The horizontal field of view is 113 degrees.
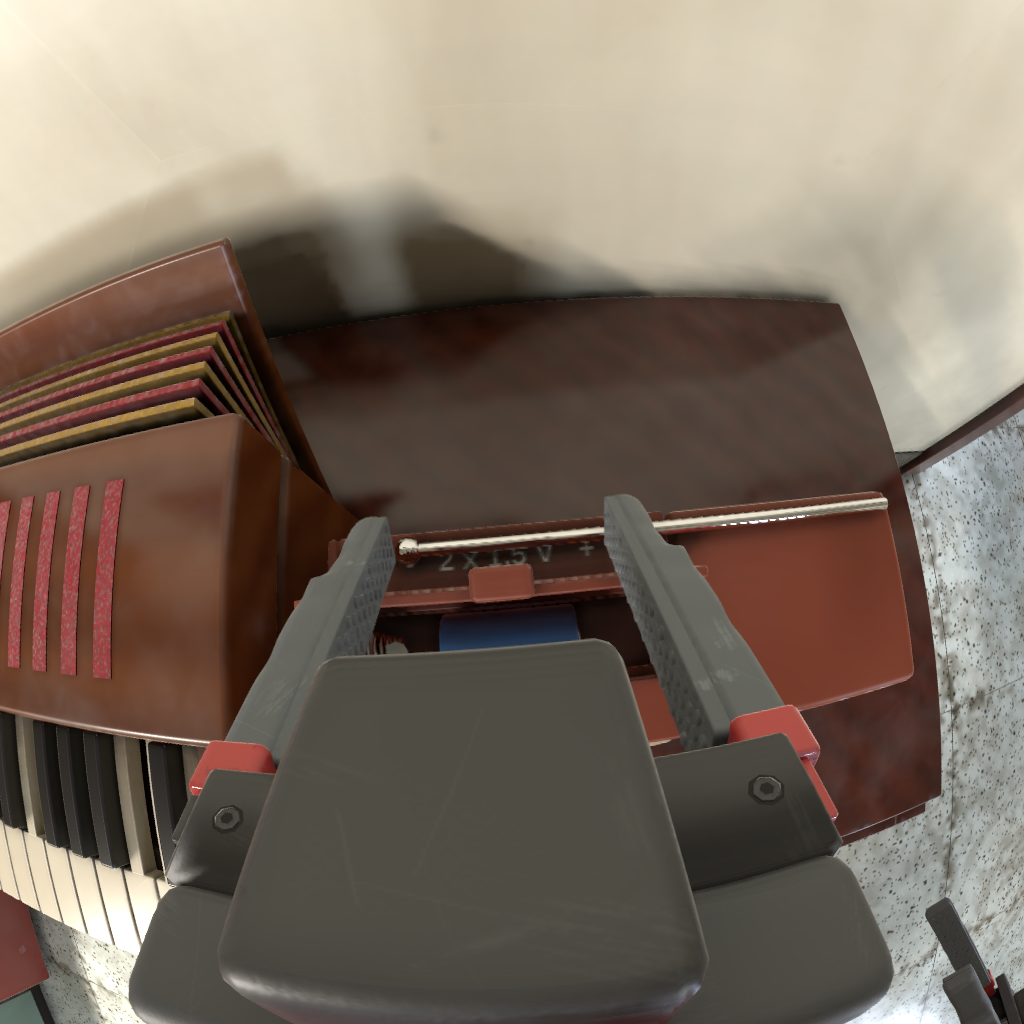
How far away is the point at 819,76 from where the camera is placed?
0.213m

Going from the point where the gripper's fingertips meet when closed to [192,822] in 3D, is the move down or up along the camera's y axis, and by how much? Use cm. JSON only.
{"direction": "down", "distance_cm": 3.5}

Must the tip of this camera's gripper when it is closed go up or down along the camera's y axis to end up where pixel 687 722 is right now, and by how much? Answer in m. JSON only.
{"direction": "down", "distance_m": 0.033}

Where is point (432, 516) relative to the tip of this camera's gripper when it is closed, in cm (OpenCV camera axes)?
(-5.6, -0.2, 22.3)

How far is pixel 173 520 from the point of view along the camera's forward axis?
0.612 ft

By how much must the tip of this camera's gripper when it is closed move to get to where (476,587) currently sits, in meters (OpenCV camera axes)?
(-0.006, 0.018, -0.010)

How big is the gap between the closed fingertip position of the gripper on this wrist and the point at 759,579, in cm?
12.7

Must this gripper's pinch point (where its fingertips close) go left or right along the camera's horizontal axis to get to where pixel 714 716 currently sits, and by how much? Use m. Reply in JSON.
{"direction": "right", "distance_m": 0.038}

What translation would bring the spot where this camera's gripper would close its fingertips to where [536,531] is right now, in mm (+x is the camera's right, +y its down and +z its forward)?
(15, 3, 55)

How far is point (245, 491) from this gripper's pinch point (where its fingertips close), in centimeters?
11.5

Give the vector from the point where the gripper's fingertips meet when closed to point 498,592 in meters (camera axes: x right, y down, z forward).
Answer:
(0.001, 0.019, -0.010)

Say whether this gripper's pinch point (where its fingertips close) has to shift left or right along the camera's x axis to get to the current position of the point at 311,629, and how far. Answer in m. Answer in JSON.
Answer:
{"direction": "left", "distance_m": 0.040}

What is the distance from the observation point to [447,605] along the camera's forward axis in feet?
0.777

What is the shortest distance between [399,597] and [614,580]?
0.072m

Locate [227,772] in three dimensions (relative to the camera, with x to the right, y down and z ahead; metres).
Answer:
(-0.040, 0.037, 0.059)

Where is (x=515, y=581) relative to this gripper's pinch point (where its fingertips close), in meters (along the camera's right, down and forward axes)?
(0.006, 0.016, -0.010)

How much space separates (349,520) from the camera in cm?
34.6

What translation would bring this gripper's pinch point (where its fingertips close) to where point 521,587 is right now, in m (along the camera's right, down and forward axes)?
(0.008, 0.017, -0.010)
